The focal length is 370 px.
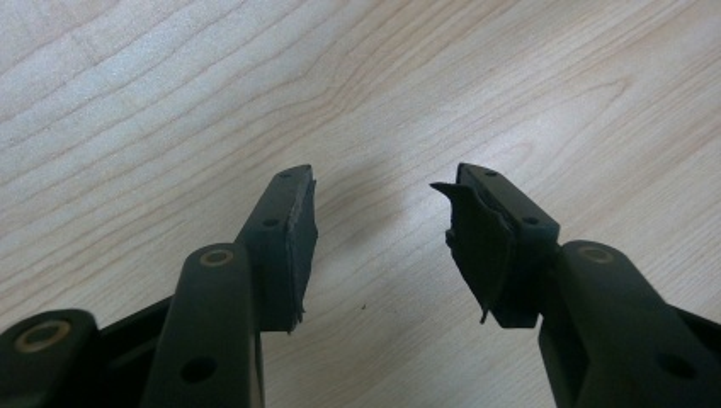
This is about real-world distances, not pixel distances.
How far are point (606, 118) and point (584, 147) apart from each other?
15 millimetres

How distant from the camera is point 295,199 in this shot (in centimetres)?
8.9

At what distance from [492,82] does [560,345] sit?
0.10m

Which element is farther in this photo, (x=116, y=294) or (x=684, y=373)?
(x=116, y=294)

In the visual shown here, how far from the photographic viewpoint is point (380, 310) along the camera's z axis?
0.454 ft

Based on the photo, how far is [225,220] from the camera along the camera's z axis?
127 mm

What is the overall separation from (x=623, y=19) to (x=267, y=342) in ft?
0.60

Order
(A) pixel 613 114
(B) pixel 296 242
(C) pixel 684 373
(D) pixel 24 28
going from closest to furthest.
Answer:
(C) pixel 684 373
(B) pixel 296 242
(D) pixel 24 28
(A) pixel 613 114

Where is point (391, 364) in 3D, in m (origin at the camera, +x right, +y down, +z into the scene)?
(0.013, 0.062, 0.141)

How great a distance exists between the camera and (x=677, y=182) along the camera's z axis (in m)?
0.15

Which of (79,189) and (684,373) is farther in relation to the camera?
(79,189)

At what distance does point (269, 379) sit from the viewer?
0.14 metres

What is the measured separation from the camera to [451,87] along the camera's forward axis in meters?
0.13

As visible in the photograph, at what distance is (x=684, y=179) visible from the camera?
153 millimetres

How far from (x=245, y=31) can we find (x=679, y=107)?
172 millimetres

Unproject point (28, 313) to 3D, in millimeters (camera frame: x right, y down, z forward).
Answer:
(-109, 36, 121)

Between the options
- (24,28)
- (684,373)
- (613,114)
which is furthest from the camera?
(613,114)

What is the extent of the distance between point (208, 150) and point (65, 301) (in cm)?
6.9

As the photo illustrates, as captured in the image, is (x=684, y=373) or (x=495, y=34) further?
(x=495, y=34)

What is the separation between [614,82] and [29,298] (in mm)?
225

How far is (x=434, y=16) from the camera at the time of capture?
13.1cm

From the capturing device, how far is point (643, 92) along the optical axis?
0.478ft

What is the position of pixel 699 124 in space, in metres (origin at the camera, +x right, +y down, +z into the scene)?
(0.141, -0.032, 0.151)
